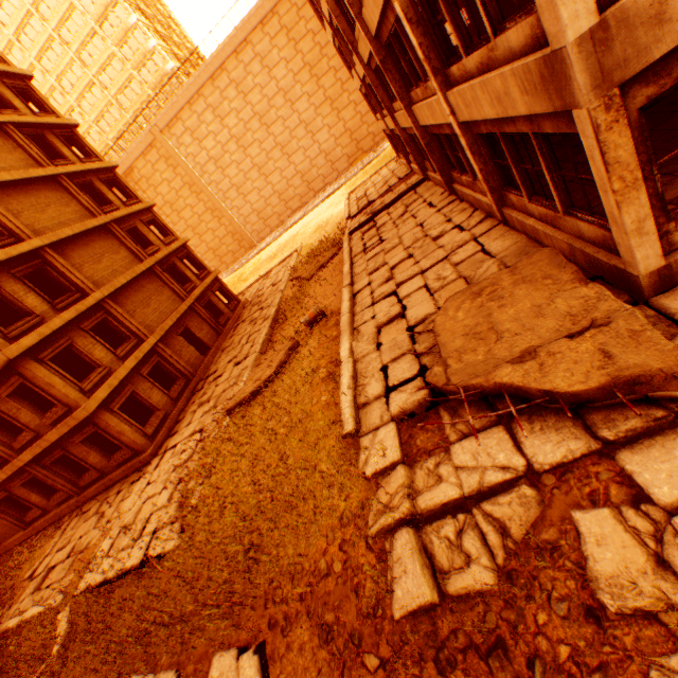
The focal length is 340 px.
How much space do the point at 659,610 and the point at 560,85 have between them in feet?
17.3

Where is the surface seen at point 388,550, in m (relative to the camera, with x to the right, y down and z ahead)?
(0.70, 3.00, 4.81)

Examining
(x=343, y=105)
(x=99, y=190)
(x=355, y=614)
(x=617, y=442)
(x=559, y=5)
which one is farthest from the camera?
(x=343, y=105)

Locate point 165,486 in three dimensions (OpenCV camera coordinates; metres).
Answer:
(-5.88, 5.01, 11.50)

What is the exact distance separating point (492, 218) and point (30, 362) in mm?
16636

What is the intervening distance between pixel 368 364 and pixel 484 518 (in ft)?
14.3

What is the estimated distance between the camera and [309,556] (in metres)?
5.73

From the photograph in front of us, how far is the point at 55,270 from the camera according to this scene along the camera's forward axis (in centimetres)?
1541

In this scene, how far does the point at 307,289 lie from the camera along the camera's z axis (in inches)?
732

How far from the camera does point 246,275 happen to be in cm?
3644

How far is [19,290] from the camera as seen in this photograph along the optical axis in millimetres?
13641

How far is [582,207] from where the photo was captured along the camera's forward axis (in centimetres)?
669

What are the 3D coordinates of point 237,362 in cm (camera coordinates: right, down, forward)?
(-498, 117, 1669)

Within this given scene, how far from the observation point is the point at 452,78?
281 inches

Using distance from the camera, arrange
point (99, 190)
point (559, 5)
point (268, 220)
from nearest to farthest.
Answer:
point (559, 5), point (99, 190), point (268, 220)

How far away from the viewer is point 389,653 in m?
4.25

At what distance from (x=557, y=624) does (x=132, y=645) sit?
28.7 feet

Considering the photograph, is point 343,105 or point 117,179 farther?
point 343,105

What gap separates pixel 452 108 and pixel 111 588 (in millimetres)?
15027

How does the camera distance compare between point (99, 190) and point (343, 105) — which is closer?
point (99, 190)

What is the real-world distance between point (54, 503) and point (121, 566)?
10.6m

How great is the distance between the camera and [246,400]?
11188 millimetres
